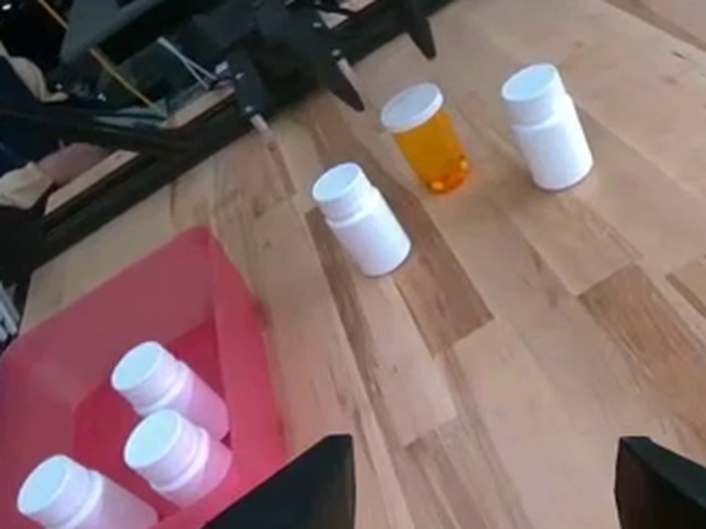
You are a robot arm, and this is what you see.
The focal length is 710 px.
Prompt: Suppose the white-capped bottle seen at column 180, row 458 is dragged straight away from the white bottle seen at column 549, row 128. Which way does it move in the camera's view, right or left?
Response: left

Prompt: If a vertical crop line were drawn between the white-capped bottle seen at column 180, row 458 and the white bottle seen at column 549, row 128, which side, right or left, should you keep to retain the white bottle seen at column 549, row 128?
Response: right

